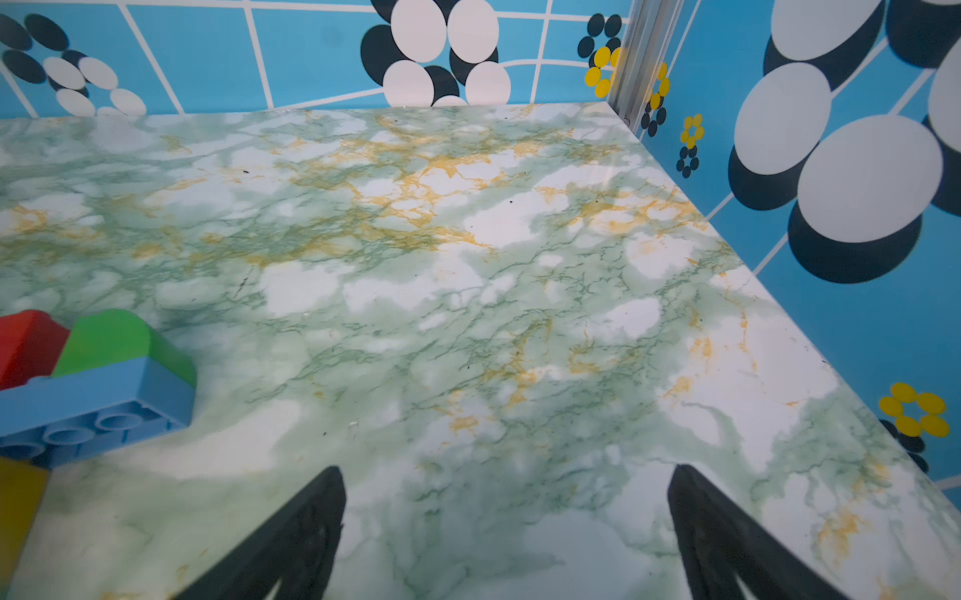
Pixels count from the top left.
[INFO] the green brick in-plane fingertip correction: Left: 161 millimeters / up: 11 millimeters.
[INFO] TCP advance needed to reach the green brick: 52 millimeters.
